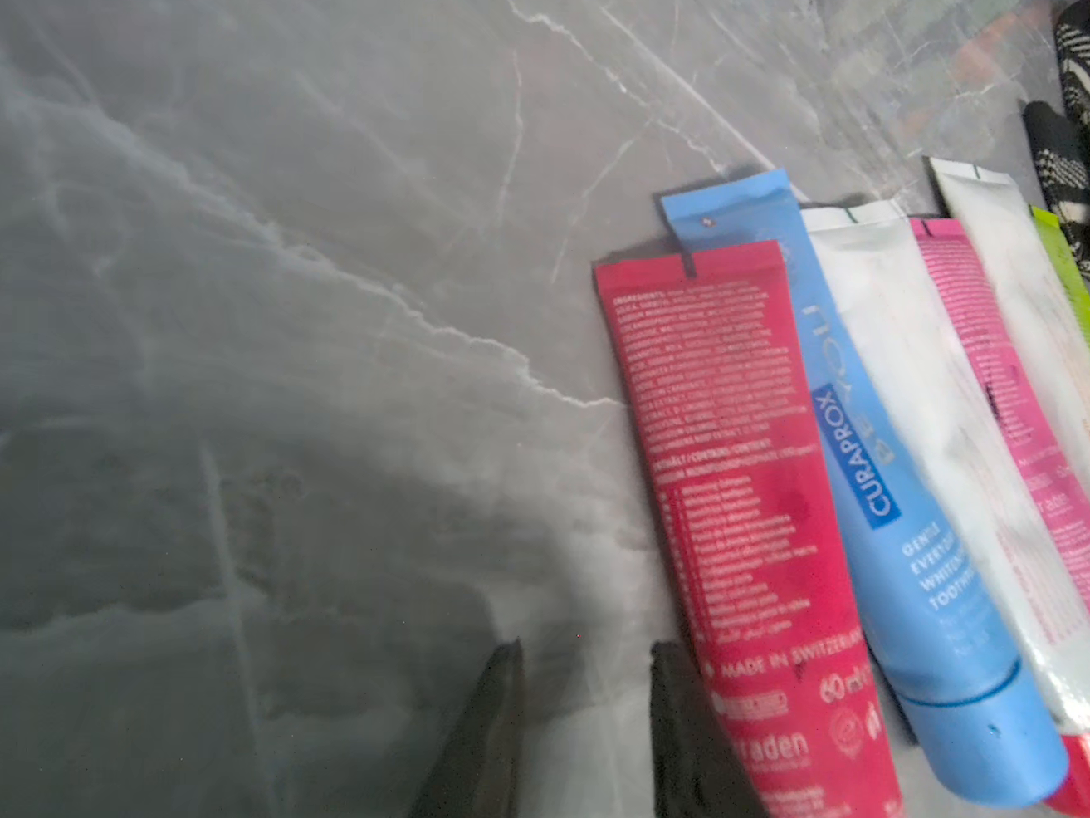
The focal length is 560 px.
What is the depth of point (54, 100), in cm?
8.5
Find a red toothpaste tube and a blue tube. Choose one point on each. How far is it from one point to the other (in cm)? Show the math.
Red toothpaste tube: at (702, 320), depth ≈ 12.1 cm
Blue tube: at (940, 641), depth ≈ 12.2 cm
Gap in the image plane ≈ 8.5 cm
Depth gap = 12.2 − 12.1 = 0.1 cm
Distance = √(gap in the image plane² + depth gap²) = √(8.5² + 0.1²) = 8.5 cm
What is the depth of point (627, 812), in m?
0.10
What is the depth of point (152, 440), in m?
0.08
